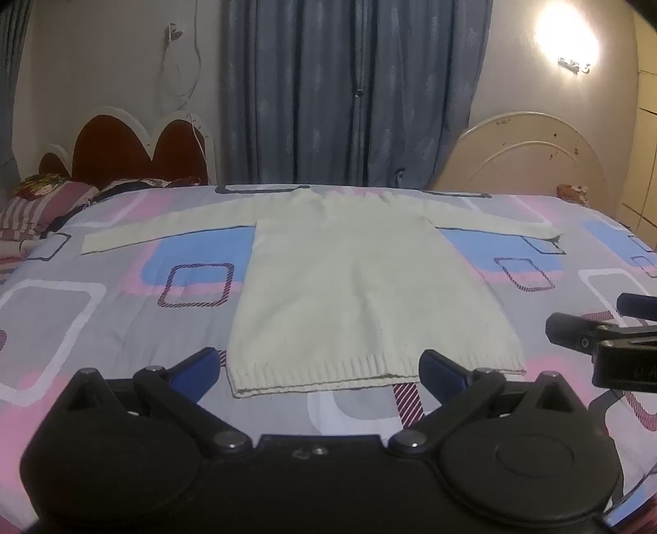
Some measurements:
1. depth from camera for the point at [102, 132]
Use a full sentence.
The distance between the camera and the point at [102, 132] comes out to 52.9 inches.
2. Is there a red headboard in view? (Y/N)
Y
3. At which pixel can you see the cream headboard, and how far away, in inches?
[530, 156], 61.1 inches
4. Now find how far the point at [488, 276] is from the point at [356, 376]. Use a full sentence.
In the real scene, the point at [356, 376] and the point at [488, 276] are separated by 12.7 inches, point to point.
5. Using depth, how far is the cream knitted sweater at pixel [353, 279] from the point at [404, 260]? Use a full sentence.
The distance from the cream knitted sweater at pixel [353, 279] to the point at [404, 260] is 4.3 inches.
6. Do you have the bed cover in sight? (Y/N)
Y
